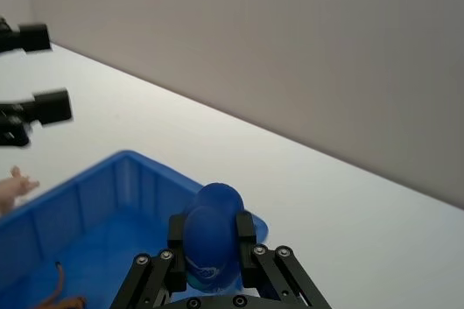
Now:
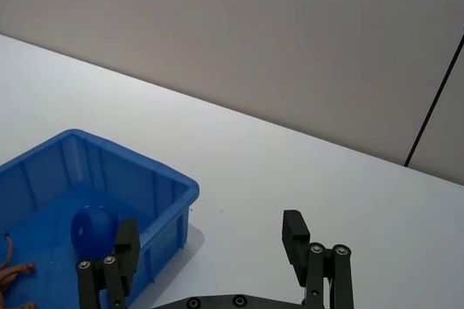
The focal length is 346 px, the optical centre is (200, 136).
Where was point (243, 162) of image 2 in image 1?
[296, 193]
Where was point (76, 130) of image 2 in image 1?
[130, 152]
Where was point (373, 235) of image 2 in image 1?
[448, 289]
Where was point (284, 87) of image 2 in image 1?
[340, 116]
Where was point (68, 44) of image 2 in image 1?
[109, 53]
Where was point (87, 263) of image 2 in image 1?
on the gripper
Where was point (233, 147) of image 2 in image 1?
[284, 176]
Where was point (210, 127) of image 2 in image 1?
[258, 151]
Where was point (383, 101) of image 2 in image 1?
[452, 139]
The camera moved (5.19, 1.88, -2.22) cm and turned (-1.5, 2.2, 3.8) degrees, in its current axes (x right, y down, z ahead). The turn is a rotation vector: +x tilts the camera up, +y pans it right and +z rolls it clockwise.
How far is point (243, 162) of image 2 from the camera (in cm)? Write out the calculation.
Match in image 1: (296, 193)
Lens distortion: small
With the camera's turn undone = (296, 193) rotated by (1.5, -2.2, -3.8) degrees = (285, 177)
Shift in x = 285 − 243 = 42 px
Pixels from centre = 285 − 200 = 85 px
Depth = (focal length × move right − pixels from centre × move ahead) / shift = (346 × 5.19 − 85 × (-2.22)) / 42 = (1795.74 − (-188.7)) / 42 = 1984.44 / 42 = 47.2 cm
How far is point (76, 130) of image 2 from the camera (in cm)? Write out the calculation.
Match in image 1: (130, 152)
Lens distortion: small
With the camera's turn undone = (130, 152) rotated by (1.5, -2.2, -3.8) degrees = (117, 148)
Shift in x = 117 − 76 = 41 px
Pixels from centre = 117 − 200 = -83 px
Depth = (focal length × move right − pixels from centre × move ahead) / shift = (346 × 5.19 − (-83) × (-2.22)) / 41 = (1795.74 − 184.26) / 41 = 1611.48 / 41 = 39.3 cm
